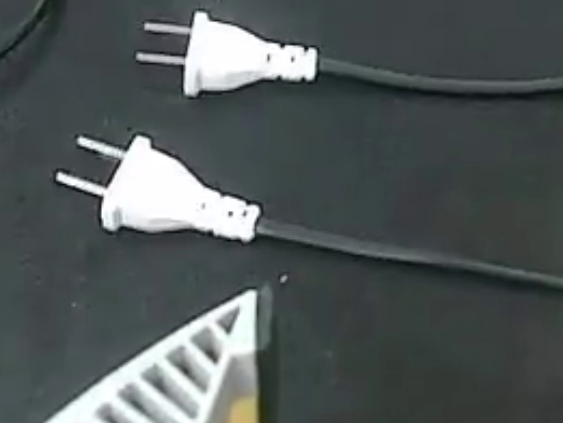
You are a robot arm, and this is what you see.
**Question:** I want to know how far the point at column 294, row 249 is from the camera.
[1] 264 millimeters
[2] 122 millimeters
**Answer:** [1]

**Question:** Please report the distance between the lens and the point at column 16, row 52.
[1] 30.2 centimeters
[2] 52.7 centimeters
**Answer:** [1]

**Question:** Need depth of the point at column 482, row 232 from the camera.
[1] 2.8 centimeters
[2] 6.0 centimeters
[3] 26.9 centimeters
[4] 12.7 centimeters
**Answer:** [3]

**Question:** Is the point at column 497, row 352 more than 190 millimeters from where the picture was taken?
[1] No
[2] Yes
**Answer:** [2]

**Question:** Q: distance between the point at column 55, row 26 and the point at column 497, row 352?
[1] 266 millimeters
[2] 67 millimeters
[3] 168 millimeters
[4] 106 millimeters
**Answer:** [3]

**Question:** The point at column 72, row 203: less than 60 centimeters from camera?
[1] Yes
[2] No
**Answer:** [1]

